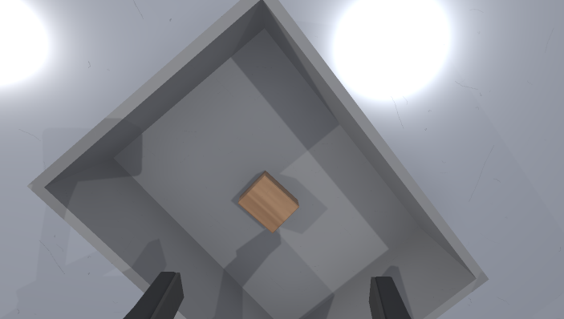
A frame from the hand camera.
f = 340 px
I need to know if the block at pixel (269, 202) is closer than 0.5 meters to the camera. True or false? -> True.
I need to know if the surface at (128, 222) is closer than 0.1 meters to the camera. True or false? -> False.
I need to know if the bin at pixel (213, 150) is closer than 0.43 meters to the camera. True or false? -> True.
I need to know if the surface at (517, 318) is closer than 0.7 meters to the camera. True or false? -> True.
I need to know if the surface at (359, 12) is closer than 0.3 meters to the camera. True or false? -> True.
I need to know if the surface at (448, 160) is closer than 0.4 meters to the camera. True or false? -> True.
